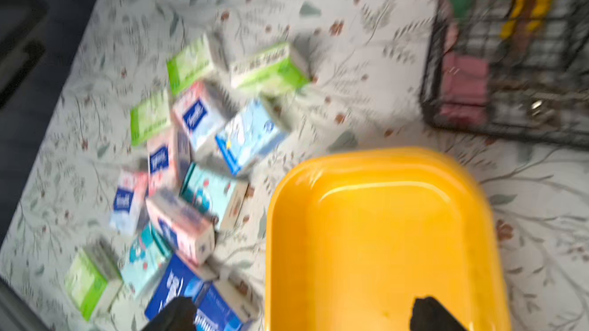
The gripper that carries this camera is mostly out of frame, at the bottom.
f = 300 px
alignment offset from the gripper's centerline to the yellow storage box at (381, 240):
6.7 centimetres right and 10.9 centimetres down
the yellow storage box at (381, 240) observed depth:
27.3 centimetres
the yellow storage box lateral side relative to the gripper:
right
